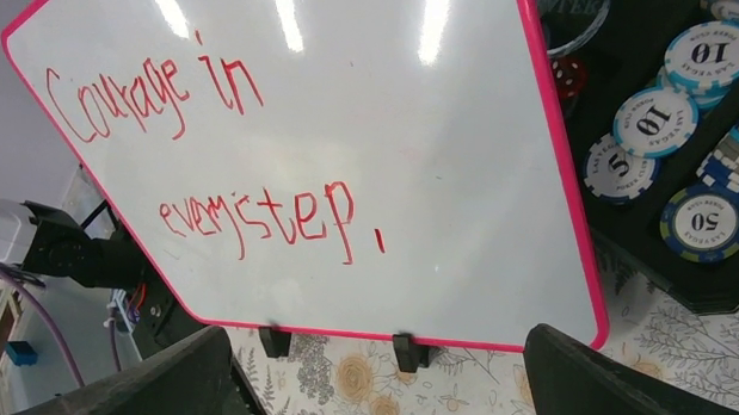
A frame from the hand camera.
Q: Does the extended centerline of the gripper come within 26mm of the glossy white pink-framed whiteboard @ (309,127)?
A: nope
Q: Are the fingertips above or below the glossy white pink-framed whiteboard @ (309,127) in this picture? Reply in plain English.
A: In the picture, the fingertips are below the glossy white pink-framed whiteboard @ (309,127).
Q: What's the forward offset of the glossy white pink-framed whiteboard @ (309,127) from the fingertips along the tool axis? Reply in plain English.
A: That'd be 174mm.
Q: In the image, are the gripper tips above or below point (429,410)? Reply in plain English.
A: In the image, the gripper tips are above point (429,410).
